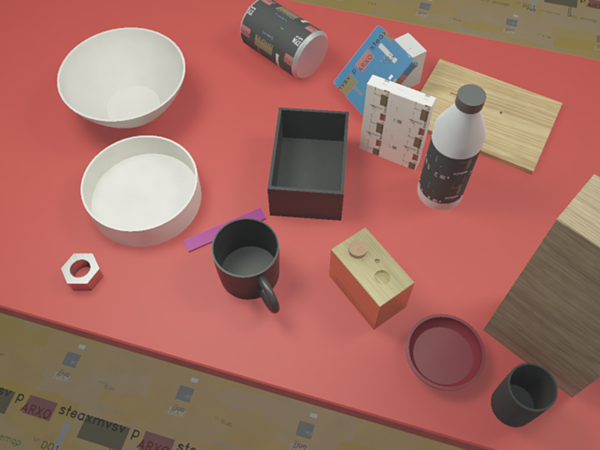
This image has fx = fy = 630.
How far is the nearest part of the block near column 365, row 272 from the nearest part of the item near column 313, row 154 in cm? 5.3 cm.
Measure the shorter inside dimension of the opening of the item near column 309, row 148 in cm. 8.2 cm.
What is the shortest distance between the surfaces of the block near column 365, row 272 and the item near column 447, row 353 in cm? 2.5 cm.
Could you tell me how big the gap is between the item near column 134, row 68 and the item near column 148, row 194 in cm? 1.5 cm.
